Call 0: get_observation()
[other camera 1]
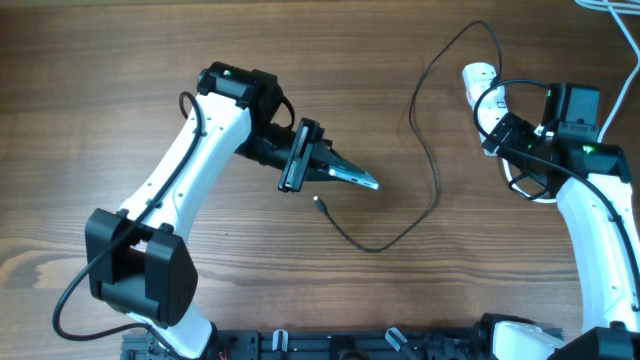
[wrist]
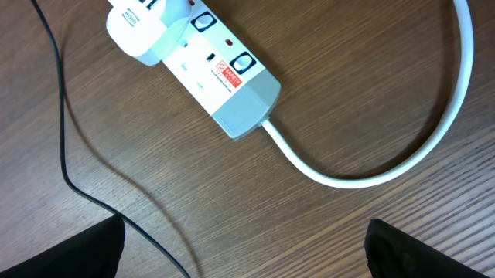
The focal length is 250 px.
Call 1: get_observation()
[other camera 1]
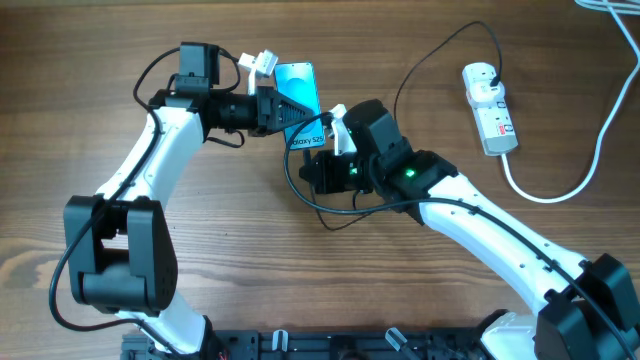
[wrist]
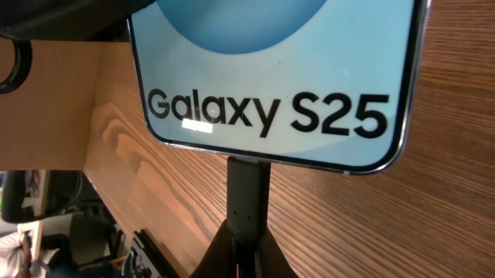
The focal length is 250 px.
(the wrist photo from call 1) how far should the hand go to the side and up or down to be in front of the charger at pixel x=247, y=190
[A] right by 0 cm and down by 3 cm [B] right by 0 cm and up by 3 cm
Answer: B
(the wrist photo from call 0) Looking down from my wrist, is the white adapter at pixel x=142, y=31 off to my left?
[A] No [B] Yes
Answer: B
